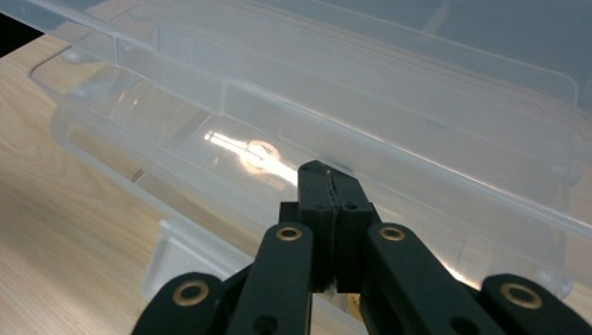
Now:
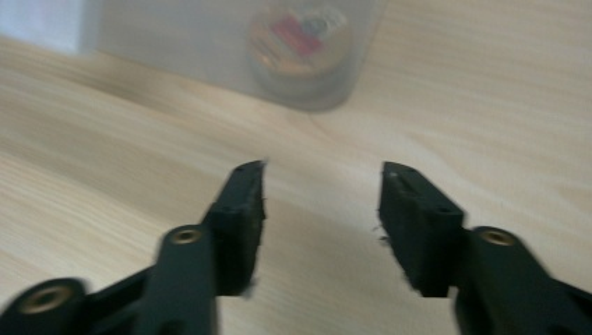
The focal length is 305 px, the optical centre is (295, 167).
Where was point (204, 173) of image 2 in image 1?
out of view
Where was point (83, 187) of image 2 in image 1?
out of view
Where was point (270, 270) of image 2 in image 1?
out of view
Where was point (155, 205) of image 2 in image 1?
out of view
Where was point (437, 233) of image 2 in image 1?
on the gripper
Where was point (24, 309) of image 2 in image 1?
on the gripper
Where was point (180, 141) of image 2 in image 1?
out of view
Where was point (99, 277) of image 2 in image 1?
out of view
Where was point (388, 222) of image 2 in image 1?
on the gripper
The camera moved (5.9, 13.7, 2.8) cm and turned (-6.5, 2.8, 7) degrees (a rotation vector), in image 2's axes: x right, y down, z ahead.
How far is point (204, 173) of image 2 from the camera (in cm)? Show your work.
In image 1: out of view, so can't triangulate
Depth by eye ≈ 19.1 cm
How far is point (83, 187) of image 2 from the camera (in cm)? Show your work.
In image 1: out of view, so can't triangulate
Depth by eye ≈ 18.9 cm
